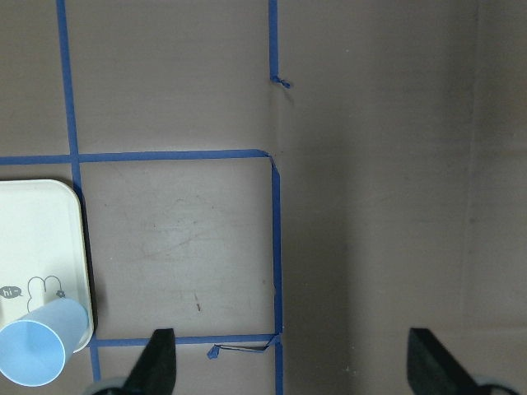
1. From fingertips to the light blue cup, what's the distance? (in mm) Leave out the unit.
431
